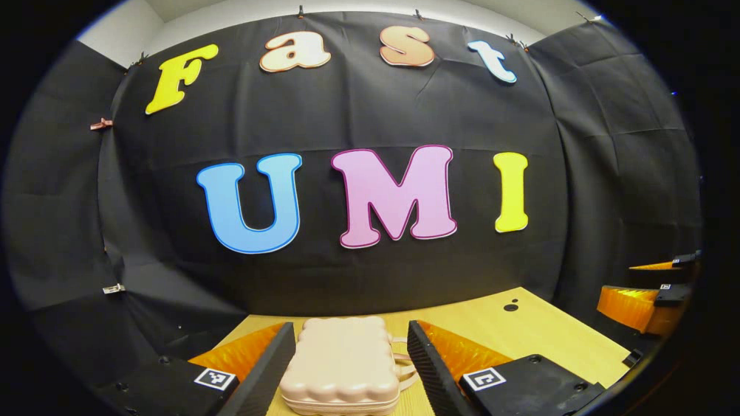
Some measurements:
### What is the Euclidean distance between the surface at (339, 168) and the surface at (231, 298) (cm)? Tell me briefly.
About 65.9 centimetres apart.

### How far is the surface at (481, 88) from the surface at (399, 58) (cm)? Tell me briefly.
Just about 32.7 centimetres.

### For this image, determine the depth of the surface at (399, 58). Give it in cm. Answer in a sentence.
It's about 69.0 centimetres away.

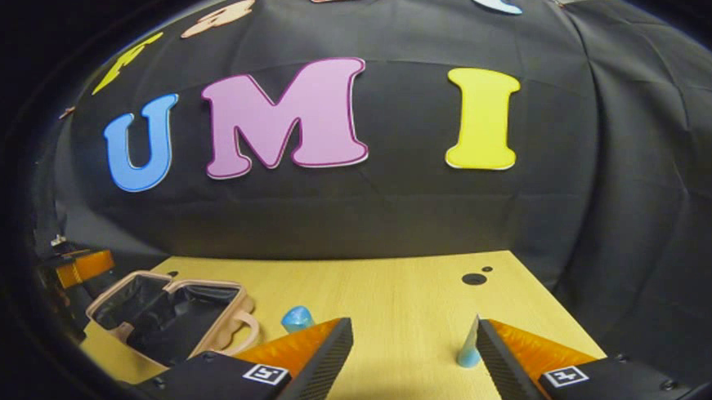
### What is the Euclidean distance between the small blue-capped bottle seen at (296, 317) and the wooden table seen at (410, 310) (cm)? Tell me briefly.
About 23.4 centimetres apart.

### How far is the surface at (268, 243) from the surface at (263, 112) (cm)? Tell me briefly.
Just about 36.4 centimetres.

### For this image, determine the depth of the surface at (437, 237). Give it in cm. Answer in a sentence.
It's about 55.8 centimetres away.

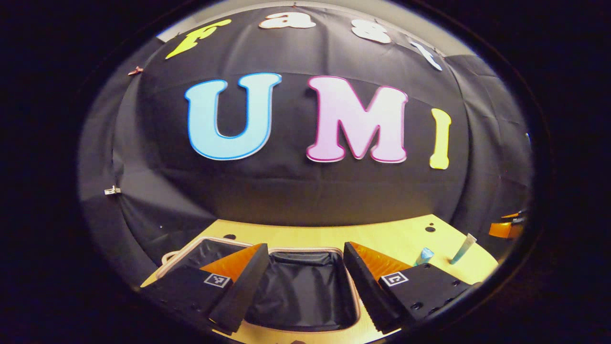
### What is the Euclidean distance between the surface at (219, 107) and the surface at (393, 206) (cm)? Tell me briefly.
About 94.7 centimetres apart.

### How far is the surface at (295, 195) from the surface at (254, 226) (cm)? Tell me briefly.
Just about 30.9 centimetres.

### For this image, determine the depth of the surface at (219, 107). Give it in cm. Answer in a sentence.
It's about 47.9 centimetres away.

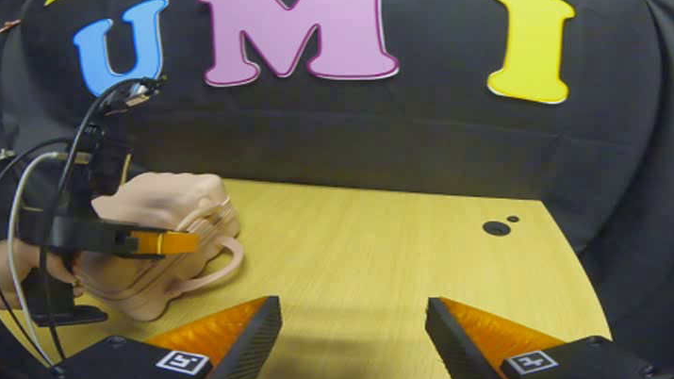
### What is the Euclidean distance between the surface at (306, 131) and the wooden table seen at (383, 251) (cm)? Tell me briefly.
About 30.4 centimetres apart.

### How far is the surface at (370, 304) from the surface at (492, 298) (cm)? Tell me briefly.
Just about 17.7 centimetres.

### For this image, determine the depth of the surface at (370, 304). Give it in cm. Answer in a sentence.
It's about 33.0 centimetres away.

